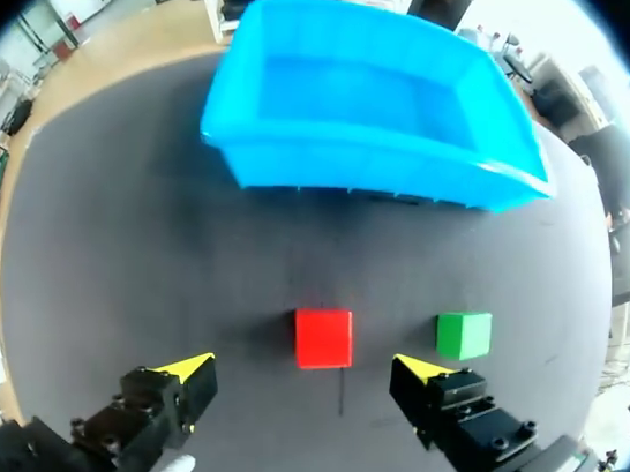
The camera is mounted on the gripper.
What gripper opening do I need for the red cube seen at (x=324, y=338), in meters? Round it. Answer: Somewhere near 0.03 meters.
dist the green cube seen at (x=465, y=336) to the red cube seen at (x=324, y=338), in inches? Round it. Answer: Approximately 4 inches.
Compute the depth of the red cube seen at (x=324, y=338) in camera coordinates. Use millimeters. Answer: Around 119 millimeters.
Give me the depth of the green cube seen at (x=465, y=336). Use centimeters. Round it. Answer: Estimated at 12 centimeters.
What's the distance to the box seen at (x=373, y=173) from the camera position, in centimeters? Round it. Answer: Roughly 13 centimeters.
